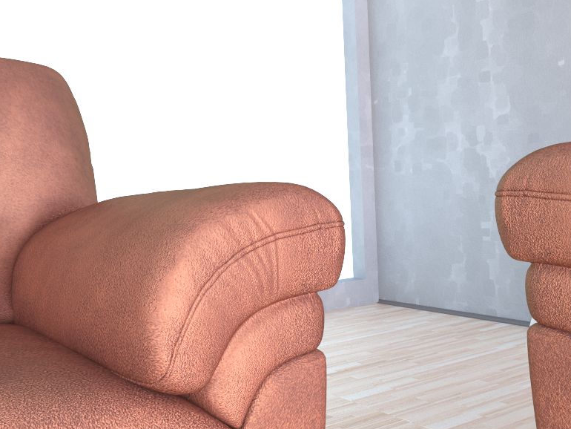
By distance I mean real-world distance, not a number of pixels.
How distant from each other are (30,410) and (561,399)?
1.92 ft

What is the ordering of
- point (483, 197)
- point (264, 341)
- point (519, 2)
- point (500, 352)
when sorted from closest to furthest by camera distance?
1. point (264, 341)
2. point (500, 352)
3. point (519, 2)
4. point (483, 197)

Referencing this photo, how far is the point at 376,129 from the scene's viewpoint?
11.5ft

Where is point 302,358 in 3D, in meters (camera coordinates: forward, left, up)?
(0.78, -0.02, -0.17)

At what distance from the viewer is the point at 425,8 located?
320 cm

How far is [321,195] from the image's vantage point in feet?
2.62

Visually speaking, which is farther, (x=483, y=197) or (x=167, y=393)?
(x=483, y=197)

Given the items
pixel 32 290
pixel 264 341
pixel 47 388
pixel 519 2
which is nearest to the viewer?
pixel 47 388

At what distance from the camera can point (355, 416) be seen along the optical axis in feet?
5.81

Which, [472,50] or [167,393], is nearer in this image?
[167,393]

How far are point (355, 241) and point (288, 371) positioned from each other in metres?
2.82

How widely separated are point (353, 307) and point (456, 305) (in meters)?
0.55

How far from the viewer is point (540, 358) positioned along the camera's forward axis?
0.79 meters

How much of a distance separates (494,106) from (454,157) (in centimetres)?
31

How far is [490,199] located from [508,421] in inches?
56.1

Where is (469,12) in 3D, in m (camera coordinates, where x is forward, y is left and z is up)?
(2.99, -0.82, 0.89)

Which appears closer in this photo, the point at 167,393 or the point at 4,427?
the point at 4,427

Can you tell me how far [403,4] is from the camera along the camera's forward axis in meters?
3.31

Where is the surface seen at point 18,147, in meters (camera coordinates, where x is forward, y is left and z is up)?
(1.20, 0.49, 0.12)

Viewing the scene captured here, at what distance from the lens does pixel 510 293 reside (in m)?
2.88

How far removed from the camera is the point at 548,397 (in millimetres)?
783

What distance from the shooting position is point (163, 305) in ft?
2.19

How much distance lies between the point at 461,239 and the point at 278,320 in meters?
2.48
